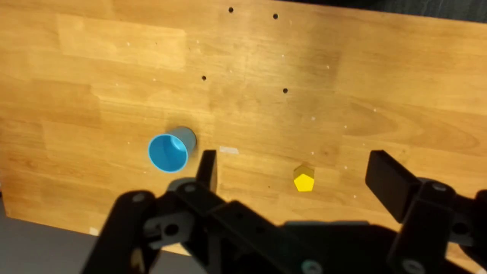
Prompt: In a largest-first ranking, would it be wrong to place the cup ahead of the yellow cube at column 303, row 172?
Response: No

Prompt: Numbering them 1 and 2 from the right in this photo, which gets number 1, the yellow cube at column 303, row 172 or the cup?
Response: The yellow cube

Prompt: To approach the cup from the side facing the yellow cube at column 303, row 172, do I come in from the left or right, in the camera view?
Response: Right

